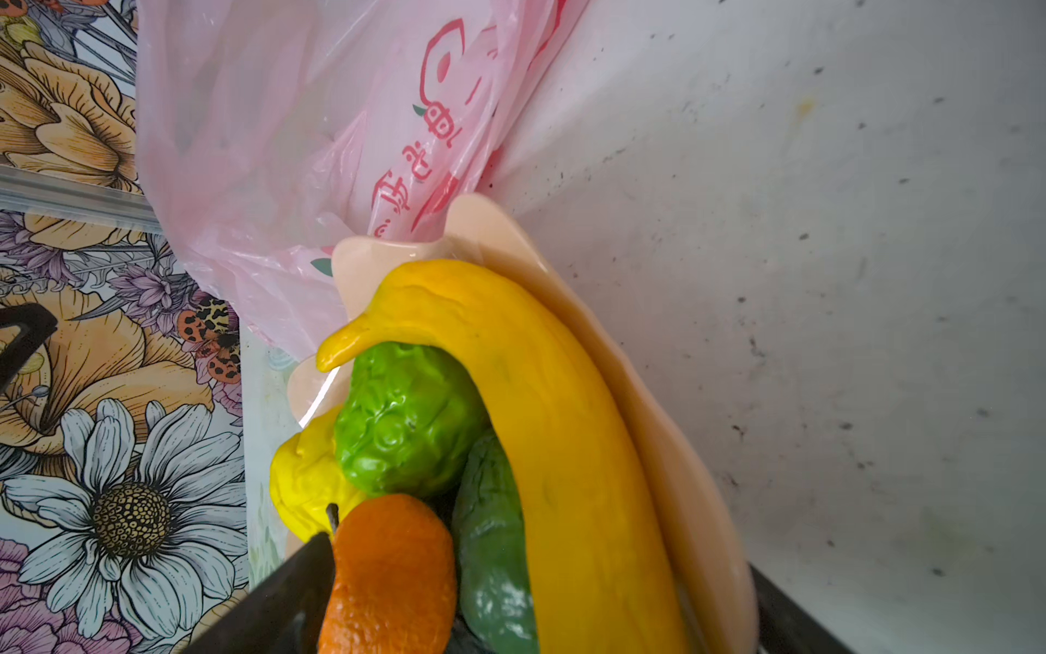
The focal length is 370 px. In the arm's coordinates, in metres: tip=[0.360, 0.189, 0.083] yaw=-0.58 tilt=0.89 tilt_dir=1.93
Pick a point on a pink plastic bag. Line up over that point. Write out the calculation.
Pink plastic bag: at (266, 76)
Going straight down, the gripper lands at: (635, 483)
Offset right in the picture: about -0.247 m
Offset up in the picture: about 0.238 m
Picture right, in the arm's axes = (cos(yaw), sin(yaw)) = (cos(-0.58), sin(-0.58)) = (0.836, -0.548)
Picture up, in the arm's axes = (-sin(yaw), cos(yaw)) = (0.548, 0.836)
Move = offset right * picture right + offset up * picture up = -0.247 * (0.836, -0.548) + 0.238 * (0.548, 0.836) = (-0.076, 0.334) m
Goal = tip + move = (0.360, 0.189) + (-0.076, 0.334) = (0.284, 0.523) m
Distance to move = sqrt((-0.076)^2 + 0.334^2) = 0.343 m
Lined up already (within 0.02 m)? 0.343 >= 0.02, so no
